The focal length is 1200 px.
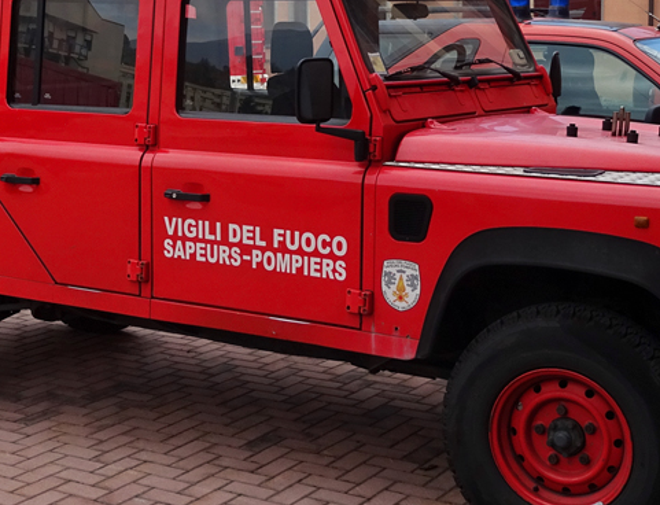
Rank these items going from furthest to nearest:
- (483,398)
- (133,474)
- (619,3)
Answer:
(619,3), (133,474), (483,398)

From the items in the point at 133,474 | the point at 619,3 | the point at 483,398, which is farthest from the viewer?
the point at 619,3

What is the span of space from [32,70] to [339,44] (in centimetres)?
166

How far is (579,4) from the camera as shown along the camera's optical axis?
76.4 ft

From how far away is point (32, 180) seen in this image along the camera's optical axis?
17.9ft

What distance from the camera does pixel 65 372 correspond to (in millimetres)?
6977

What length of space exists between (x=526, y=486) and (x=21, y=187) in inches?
104

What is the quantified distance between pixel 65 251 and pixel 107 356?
1.99 meters

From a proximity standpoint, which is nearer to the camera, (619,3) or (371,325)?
(371,325)

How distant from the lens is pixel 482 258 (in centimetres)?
440

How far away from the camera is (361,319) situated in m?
4.73

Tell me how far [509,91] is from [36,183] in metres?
2.22

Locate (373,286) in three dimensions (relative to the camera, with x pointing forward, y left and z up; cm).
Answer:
(468, -17, -13)

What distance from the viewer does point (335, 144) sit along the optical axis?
474cm

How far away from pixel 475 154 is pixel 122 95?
168cm

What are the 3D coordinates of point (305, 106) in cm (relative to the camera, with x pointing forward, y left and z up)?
(448, 9, 55)

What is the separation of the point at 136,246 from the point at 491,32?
76.4 inches

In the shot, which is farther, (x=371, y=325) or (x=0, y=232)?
(x=0, y=232)

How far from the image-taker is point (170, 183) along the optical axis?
5.09 metres

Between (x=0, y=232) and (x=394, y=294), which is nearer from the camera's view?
(x=394, y=294)

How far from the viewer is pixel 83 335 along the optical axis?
782 cm

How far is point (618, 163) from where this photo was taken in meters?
4.29

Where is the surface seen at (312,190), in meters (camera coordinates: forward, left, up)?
(4.74, 0.07, 0.25)
